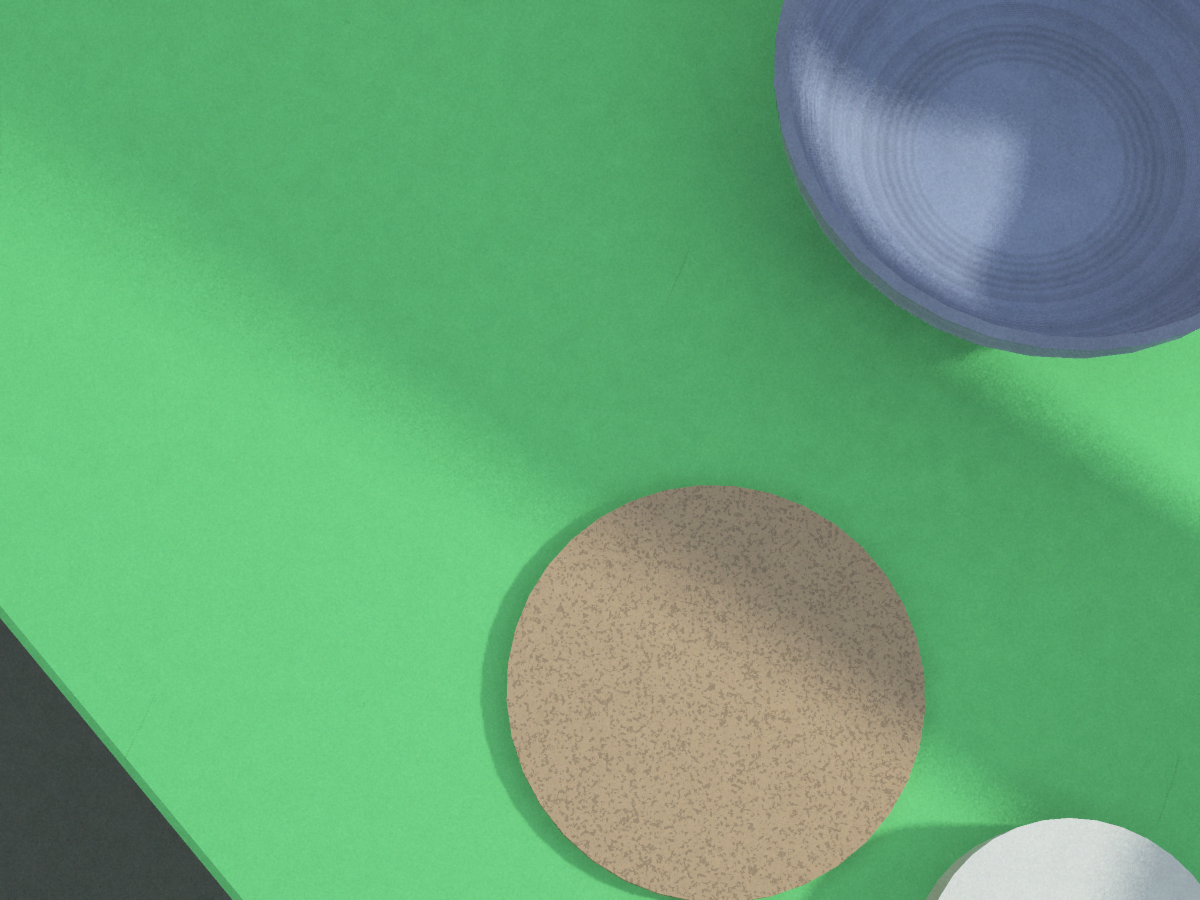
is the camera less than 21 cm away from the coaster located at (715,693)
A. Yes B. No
B.

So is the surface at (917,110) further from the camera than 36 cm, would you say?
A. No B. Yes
B.

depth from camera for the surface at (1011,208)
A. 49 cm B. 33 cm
A.

